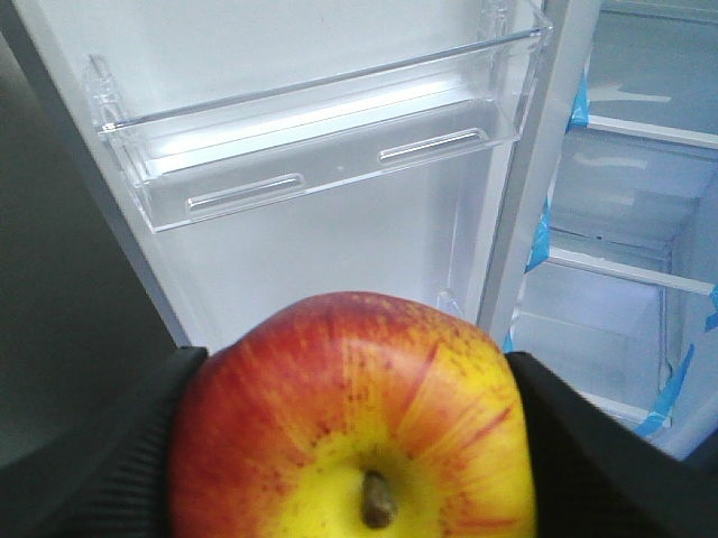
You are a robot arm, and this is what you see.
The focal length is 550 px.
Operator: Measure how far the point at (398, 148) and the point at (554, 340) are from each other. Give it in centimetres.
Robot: 109.6 cm
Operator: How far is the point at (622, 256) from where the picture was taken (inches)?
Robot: 49.7 in
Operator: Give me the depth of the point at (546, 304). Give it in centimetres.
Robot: 136.8 cm
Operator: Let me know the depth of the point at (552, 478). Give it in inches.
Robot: 3.4 in
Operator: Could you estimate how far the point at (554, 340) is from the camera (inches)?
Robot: 53.5 in
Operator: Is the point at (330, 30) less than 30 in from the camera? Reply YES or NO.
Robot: YES
